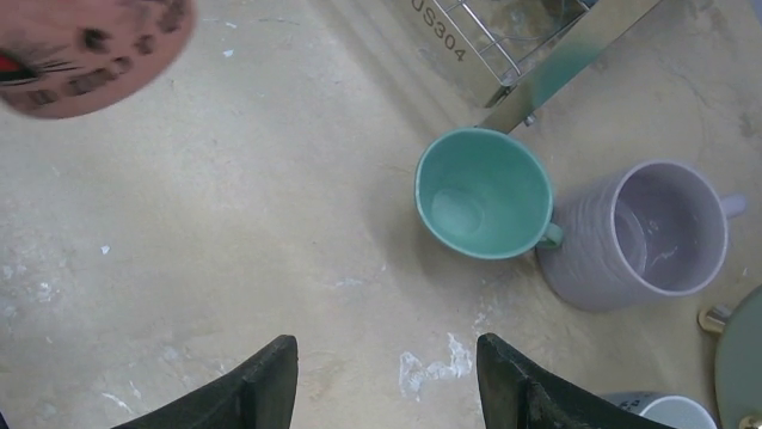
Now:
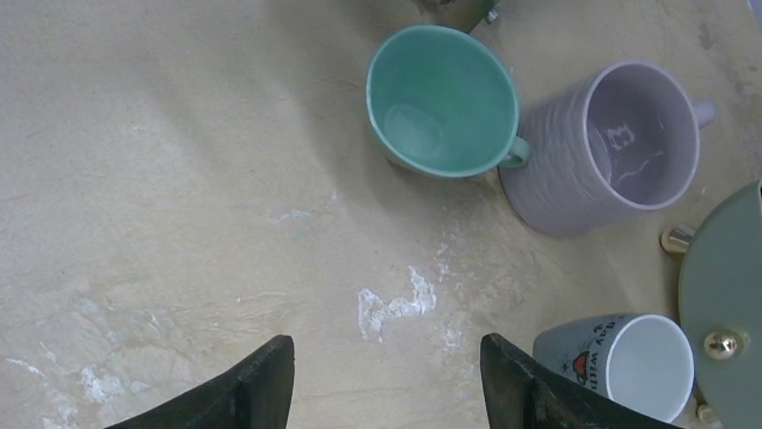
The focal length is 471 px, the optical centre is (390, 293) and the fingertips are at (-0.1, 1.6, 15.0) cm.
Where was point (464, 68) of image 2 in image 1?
[504, 162]
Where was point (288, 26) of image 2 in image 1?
[353, 122]
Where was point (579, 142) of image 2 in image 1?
[607, 231]
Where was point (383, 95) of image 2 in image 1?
[431, 182]
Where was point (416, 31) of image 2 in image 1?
[462, 133]
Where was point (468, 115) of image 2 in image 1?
[507, 201]
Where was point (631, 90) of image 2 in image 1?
[661, 184]
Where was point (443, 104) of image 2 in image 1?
[485, 192]
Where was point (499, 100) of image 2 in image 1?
[535, 191]
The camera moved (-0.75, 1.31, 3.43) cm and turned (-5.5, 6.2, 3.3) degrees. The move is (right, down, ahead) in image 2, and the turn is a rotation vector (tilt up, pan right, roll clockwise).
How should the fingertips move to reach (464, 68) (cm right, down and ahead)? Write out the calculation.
In image 1: (504, 162)
Lens distortion: small
Without the rotation = (504, 162) rotated by (5.5, -6.2, -3.3) degrees = (445, 110)
Shift in y = 110 − 68 = 42 px
Pixels from centre = 110 − 293 = -183 px
Depth = (focal length × move down − pixels from centre × move ahead) / shift = (471 × 1.31 − (-183) × 3.43) / 42 = (617.01 − (-627.69)) / 42 = 1244.7 / 42 = 29.6 cm
Right of the camera = (x − centre x) × depth / focal length = (464 − 390) × 29.6 / 471 = 4.7 cm
Down from the camera = (y − centre y) × depth / focal length = (68 − 293) × 29.6 / 471 = -14.1 cm
From the fingertips = (right, down, depth) − fingertips = (4.7, -14.1, 29.6) − (-0.1, 1.6, 15.0) = (4.8, -15.7, 14.6) cm
Between the fingers? no
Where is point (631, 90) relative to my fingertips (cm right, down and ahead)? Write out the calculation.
In image 1: (661, 184)
Lens distortion: small
Without the rotation = (661, 184) rotated by (5.5, -6.2, -3.3) degrees = (596, 129)
Shift in y = 129 − 90 = 39 px
Pixels from centre = 129 − 293 = -164 px
Depth = (focal length × move down − pixels from centre × move ahead) / shift = (471 × 1.31 − (-164) × 3.43) / 39 = (617.01 − (-562.52)) / 39 = 1179.53 / 39 = 30.2 cm
Right of the camera ≈ 15.6 cm
Down from the camera ≈ -13.2 cm
From the fingertips = (right, down, depth) − fingertips = (15.6, -13.2, 30.2) − (-0.1, 1.6, 15.0) = (15.7, -14.8, 15.2) cm
Between the fingers? no
